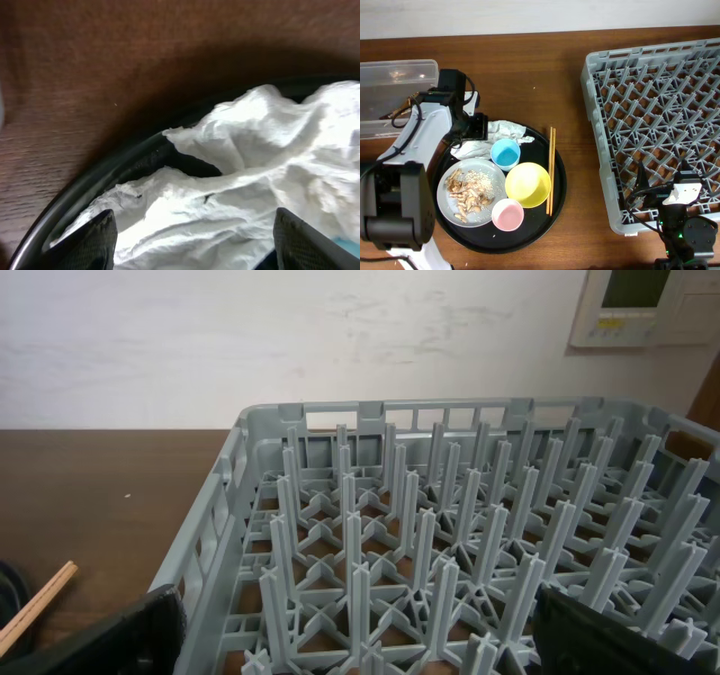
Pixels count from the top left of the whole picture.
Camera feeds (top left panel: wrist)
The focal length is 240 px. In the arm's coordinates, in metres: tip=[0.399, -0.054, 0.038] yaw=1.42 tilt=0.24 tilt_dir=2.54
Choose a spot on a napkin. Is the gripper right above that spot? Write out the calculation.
Napkin: pixel (271, 172)
Spot straight below the gripper: (190, 196)
Gap right in the picture ≈ 0.041 m
Gap up in the picture ≈ 0.009 m
Picture right, in the arm's axes = (cos(yaw), sin(yaw)) = (cos(1.42), sin(1.42)) = (0.150, 0.989)
Picture up, in the arm's axes = (-sin(yaw), cos(yaw)) = (-0.989, 0.150)
Move = gap right * picture right + gap up * picture up = 0.041 * (0.150, 0.989) + 0.009 * (-0.989, 0.150) = (-0.003, 0.042) m
New position = tip + move = (0.399, -0.054) + (-0.003, 0.042) = (0.396, -0.012) m
Distance to move = sqrt((-0.003)^2 + 0.042^2) = 0.042 m
Lined up (within 0.02 m)? 0.042 >= 0.02, so no
